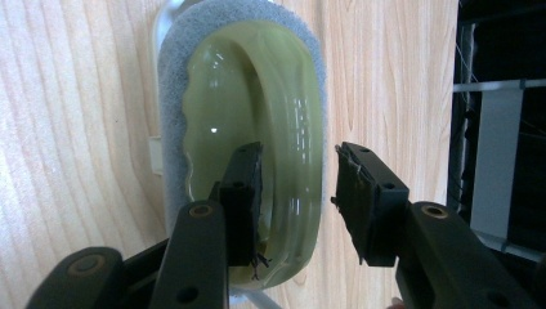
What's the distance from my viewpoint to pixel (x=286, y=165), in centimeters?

8.9 cm

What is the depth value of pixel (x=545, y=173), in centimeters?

126.2 cm

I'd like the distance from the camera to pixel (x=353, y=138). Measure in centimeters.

23.6 cm

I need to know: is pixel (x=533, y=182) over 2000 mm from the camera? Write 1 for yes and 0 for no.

0

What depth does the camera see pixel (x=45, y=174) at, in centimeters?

11.9 cm

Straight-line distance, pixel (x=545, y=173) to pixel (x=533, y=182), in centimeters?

5.9 cm

